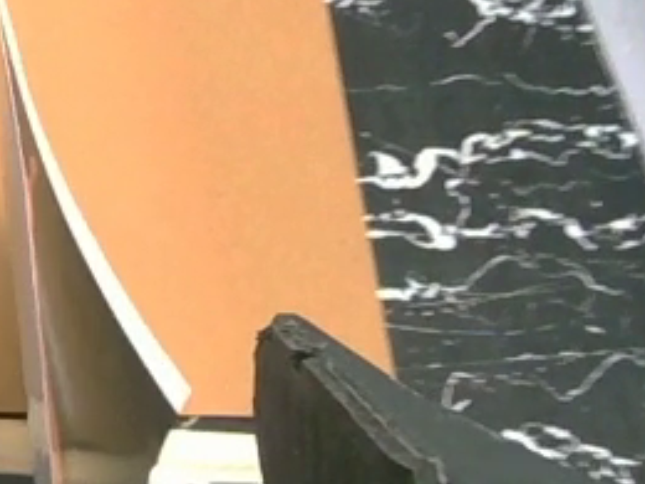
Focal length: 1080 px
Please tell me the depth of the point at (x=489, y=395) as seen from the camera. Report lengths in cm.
62.7 centimeters.

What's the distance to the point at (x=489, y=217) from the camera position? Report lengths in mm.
679 millimeters.

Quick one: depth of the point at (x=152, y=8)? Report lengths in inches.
24.0 inches.

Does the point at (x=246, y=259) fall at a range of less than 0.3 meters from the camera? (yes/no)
No.

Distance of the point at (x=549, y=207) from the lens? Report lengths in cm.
70.7 centimeters.

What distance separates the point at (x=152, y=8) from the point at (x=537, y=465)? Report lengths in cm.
54.5 centimeters.

